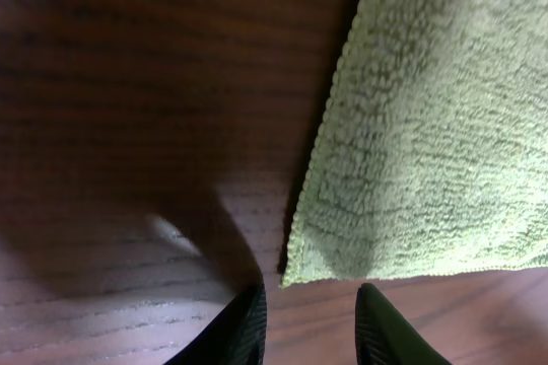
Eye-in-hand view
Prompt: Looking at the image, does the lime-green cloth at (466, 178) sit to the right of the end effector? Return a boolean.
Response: true

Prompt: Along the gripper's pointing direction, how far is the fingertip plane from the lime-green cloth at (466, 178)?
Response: roughly 2.4 centimetres

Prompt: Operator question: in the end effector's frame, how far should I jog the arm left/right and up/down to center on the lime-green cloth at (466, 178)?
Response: right by 5.1 centimetres / up by 2.8 centimetres

